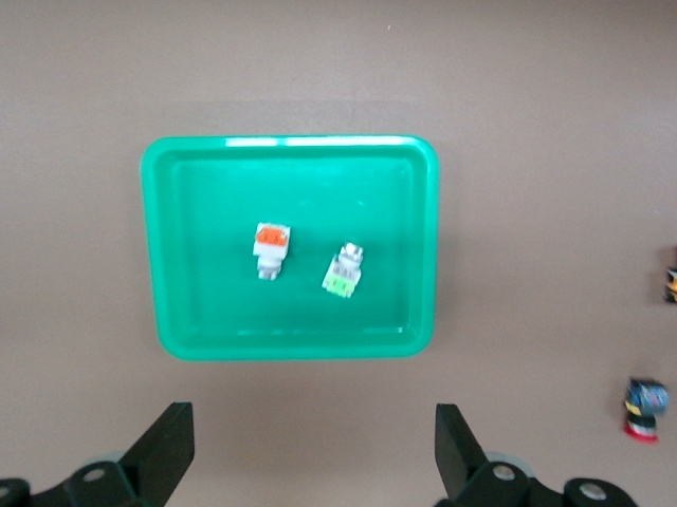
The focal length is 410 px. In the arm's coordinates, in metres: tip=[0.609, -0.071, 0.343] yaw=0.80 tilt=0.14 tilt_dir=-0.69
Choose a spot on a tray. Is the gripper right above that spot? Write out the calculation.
Tray: pixel (169, 243)
Where the gripper would land: (329, 246)
Error right in the image ≈ -0.189 m
Error up in the image ≈ 0.012 m
Image right, in the arm's axes = (cos(yaw), sin(yaw)) = (cos(0.80), sin(0.80)) = (0.697, 0.717)
Image up, in the arm's axes = (-sin(yaw), cos(yaw)) = (-0.717, 0.697)
Move = error right · image right + error up · image up = -0.189 · (0.697, 0.717) + 0.012 · (-0.717, 0.697) = (-0.140, -0.127) m
New position = tip + move = (0.609, -0.071) + (-0.140, -0.127) = (0.469, -0.198) m
Length of the move = √((-0.140)² + (-0.127)²) = 0.189 m
Lined up (within 0.02 m)? 0.189 ≥ 0.02, so no
